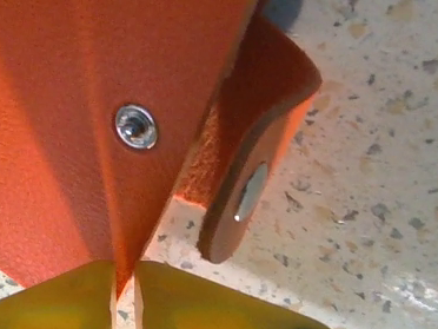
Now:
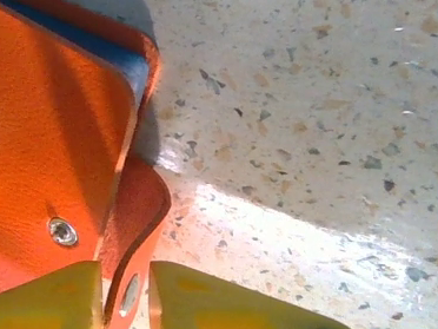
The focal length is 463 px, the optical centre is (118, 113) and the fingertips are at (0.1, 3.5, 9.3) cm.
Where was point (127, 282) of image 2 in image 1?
[249, 174]
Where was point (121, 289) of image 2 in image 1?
[240, 184]
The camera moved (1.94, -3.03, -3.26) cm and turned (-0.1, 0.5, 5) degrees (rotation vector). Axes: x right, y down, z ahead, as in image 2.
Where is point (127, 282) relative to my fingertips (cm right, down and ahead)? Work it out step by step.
In image 1: (249, 174)
Lens distortion: small
With the camera's turn undone = (249, 174) rotated by (0.1, -0.5, -5) degrees = (249, 162)
Disparity in x = 249 - 127 = 122 px
Pixels from centre = 249 - 118 = 131 px
Depth = (focal length × move right - pixels from centre × move ahead) / disparity = (463 × 1.94 - 131 × (-3.26)) / 122 = (898.22 - (-427.06)) / 122 = 1325.28 / 122 = 10.9 cm
Right of the camera = (x - centre x) × depth / focal length = (127 - 118) × 10.9 / 463 = 0.2 cm
Down from the camera = (y - centre y) × depth / focal length = (282 - 113) × 10.9 / 463 = 4.0 cm
From the fingertips = (right, down, depth) - fingertips = (0.2, 4.0, 10.9) - (0.1, 3.5, 9.3) = (0.1, 0.5, 1.6) cm
Would closing now pinch that exact spot? maybe
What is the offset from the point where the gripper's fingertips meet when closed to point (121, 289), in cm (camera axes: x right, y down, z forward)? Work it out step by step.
In image 1: (240, 184)
Lens distortion: small
With the camera's turn undone = (240, 184) rotated by (0.1, -0.5, -5) degrees = (241, 172)
Disparity in x = 241 - 121 = 120 px
Pixels from centre = 241 - 118 = 123 px
Depth = (focal length × move right - pixels from centre × move ahead) / disparity = (463 × 1.94 - 123 × (-3.26)) / 120 = (898.22 - (-400.98)) / 120 = 1299.2 / 120 = 10.8 cm
Right of the camera = (x - centre x) × depth / focal length = (121 - 118) × 10.8 / 463 = 0.1 cm
Down from the camera = (y - centre y) × depth / focal length = (289 - 113) × 10.8 / 463 = 4.1 cm
From the fingertips = (right, down, depth) - fingertips = (0.1, 4.1, 10.8) - (0.1, 3.5, 9.3) = (0.0, 0.6, 1.5) cm
Would closing now pinch that exact spot? maybe
